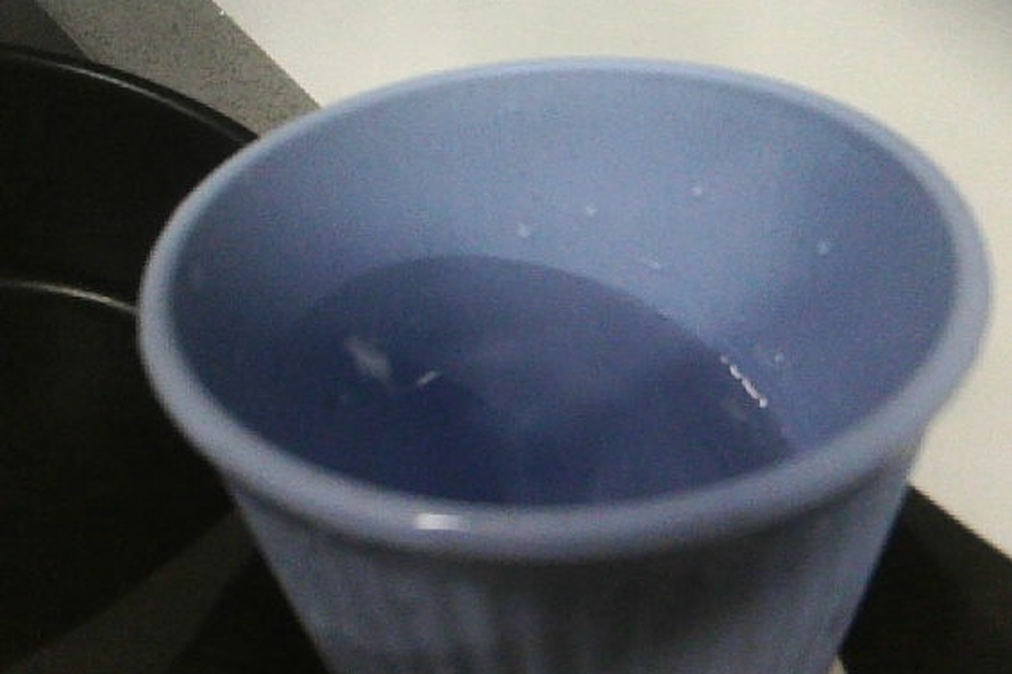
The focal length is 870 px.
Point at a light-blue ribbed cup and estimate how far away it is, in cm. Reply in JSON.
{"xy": [757, 210], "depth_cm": 11.9}
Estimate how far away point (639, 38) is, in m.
0.384
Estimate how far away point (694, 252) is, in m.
0.128
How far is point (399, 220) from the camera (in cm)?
12.0
